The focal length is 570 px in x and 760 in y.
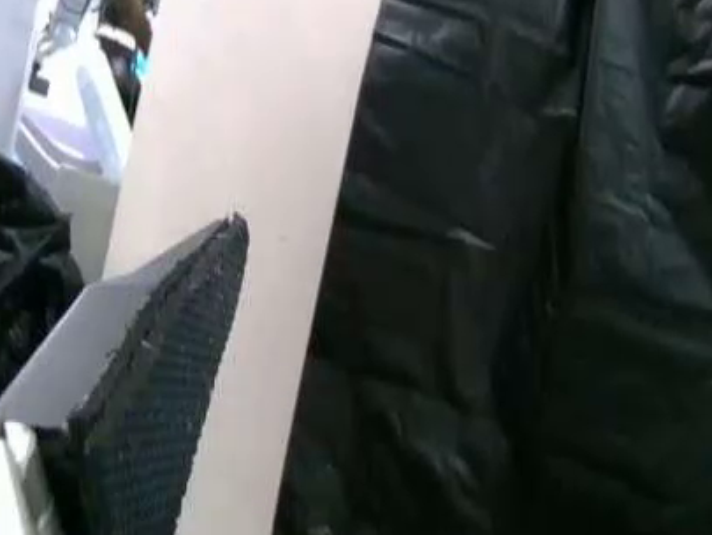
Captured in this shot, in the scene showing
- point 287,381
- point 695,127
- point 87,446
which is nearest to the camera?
point 87,446

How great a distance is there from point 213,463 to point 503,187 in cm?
37.7

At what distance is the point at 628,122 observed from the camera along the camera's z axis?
0.384 m

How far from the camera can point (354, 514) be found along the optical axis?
45.5cm

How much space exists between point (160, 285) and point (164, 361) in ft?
0.035

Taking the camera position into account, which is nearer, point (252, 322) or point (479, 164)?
point (479, 164)

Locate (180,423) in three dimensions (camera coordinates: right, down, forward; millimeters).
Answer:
(-27, 18, 93)

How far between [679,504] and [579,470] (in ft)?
0.215

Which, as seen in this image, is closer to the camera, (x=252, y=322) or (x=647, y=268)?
(x=647, y=268)

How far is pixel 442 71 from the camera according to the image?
0.424 meters

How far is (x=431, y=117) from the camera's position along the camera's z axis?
0.426 meters

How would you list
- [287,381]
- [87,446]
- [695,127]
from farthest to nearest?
[287,381], [695,127], [87,446]

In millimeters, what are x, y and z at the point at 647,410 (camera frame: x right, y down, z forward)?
(193, 71, 363)

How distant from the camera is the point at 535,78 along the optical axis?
1.370ft

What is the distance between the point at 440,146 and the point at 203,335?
34.8 cm

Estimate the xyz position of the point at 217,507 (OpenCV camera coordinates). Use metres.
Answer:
(-0.140, 0.183, 0.609)

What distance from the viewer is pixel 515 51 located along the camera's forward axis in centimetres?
41.9

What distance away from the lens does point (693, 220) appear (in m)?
0.355

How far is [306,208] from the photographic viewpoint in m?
0.582

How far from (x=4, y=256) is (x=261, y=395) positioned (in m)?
0.356

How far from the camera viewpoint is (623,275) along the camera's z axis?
37.6 centimetres

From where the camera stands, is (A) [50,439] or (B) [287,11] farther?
(B) [287,11]

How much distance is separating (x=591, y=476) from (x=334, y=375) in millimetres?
195
